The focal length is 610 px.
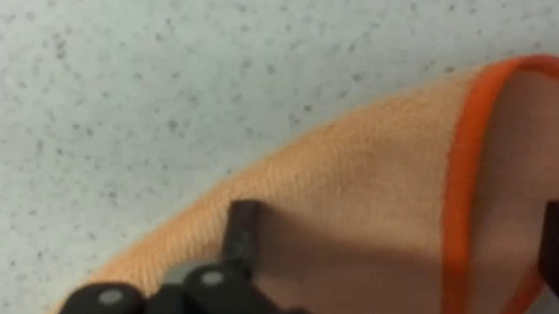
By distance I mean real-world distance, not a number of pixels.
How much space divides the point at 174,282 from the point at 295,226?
3.9 centimetres

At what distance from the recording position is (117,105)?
15.8 cm

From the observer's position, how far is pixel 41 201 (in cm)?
16.9

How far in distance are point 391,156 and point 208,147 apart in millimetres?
48

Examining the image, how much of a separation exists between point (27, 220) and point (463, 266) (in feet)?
0.396

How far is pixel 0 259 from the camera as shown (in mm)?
176

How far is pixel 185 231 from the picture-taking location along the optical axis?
6.36 inches

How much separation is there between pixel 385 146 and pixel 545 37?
0.047 m

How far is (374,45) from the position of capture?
0.495ft

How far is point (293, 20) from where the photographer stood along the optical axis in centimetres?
14.9

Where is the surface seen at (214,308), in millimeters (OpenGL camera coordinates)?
(-12, -27, -110)

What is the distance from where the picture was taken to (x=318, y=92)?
156 millimetres

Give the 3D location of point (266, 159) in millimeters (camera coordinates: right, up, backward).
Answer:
(-3, -1, -162)

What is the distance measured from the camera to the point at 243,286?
0.383 ft

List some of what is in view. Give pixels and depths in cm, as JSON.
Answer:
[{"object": "bright hem", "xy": [457, 219], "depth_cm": 15.8}]
